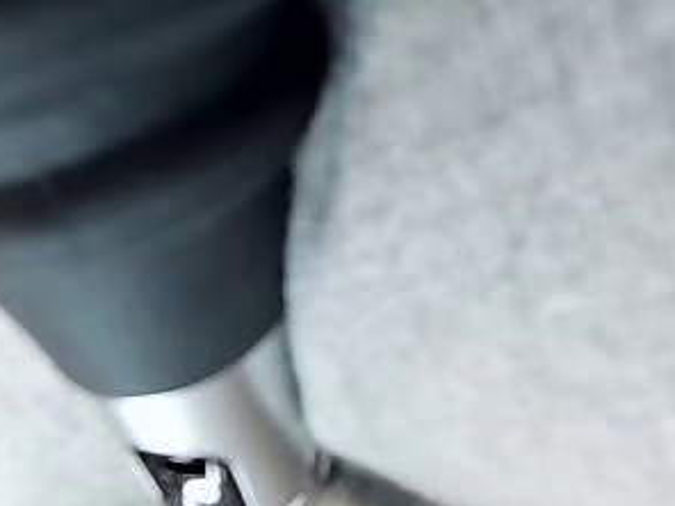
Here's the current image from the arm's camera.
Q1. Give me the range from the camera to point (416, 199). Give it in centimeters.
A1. It's 7.3 cm away.

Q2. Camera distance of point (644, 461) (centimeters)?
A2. Maybe 6.7 cm.

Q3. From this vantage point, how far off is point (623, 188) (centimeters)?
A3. It's 6.4 cm away.

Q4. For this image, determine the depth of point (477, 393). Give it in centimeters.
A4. Roughly 7.7 cm.

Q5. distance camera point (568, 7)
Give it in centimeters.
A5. Its depth is about 6.2 cm.

